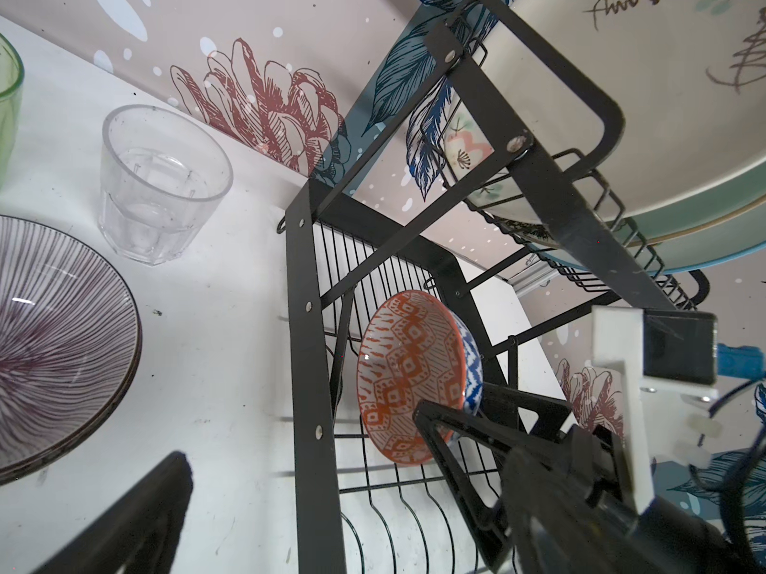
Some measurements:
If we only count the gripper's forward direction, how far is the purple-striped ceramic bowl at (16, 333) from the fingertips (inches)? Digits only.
3.5
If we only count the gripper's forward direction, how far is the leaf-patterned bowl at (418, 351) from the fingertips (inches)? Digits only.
6.1
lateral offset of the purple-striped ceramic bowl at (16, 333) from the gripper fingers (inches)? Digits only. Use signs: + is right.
-7.1
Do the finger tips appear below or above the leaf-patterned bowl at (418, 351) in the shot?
below
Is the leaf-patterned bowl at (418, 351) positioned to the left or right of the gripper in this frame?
right
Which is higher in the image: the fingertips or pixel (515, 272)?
pixel (515, 272)
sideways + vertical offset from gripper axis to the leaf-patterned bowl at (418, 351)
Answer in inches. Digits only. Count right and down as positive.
[2.6, 3.3]
